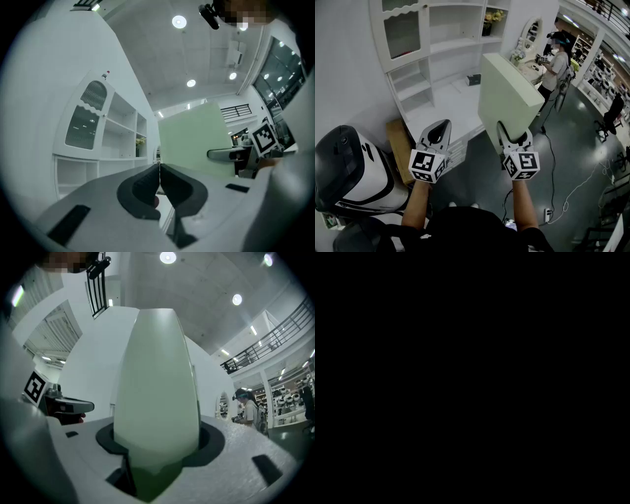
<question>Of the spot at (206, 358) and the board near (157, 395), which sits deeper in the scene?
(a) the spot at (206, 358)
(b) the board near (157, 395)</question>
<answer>a</answer>
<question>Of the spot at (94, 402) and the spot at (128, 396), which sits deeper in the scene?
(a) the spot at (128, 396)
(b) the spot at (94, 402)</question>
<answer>b</answer>
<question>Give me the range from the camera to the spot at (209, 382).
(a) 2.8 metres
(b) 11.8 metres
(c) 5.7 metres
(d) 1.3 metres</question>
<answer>d</answer>
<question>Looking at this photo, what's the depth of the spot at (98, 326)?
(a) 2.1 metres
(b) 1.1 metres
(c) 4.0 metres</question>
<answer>b</answer>
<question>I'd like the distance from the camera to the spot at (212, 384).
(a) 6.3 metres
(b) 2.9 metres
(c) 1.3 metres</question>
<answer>c</answer>
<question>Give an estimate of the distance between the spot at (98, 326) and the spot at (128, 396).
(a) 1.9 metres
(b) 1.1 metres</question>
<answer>a</answer>
